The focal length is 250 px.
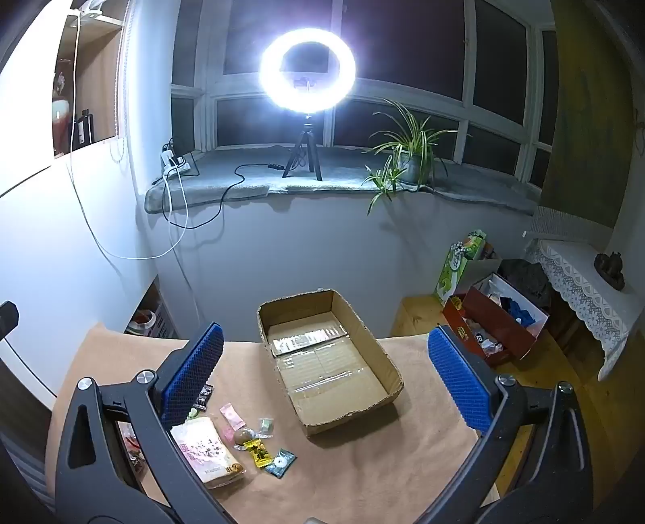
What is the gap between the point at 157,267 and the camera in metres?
0.772

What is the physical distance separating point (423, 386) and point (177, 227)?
80.1 centimetres

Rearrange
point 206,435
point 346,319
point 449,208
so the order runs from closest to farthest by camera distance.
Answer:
point 206,435
point 346,319
point 449,208

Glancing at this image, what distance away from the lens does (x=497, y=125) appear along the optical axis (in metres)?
1.271

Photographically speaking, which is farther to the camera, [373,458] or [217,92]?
[217,92]

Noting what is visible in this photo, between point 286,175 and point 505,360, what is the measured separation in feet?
3.231

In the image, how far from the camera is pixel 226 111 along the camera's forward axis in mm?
1178

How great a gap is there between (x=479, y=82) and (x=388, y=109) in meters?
0.730

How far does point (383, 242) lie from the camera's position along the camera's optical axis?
81.6 centimetres

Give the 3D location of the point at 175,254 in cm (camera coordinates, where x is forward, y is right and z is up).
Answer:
(75.4, -51.3, 0.1)

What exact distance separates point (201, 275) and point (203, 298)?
0.364 feet

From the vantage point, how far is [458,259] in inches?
31.79

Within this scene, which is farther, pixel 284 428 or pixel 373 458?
pixel 284 428

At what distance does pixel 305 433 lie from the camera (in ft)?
0.962

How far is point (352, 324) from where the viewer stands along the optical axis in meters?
0.460

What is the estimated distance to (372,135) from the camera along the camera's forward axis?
1349 millimetres

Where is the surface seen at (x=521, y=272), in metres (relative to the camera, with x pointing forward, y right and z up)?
(0.801, 0.834, -0.076)
